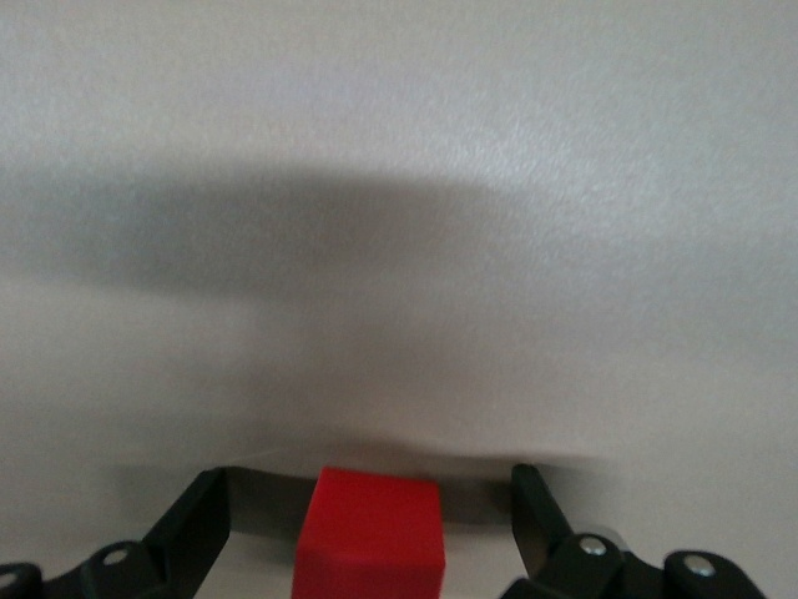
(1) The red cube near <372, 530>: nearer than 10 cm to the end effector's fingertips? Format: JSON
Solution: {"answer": true}
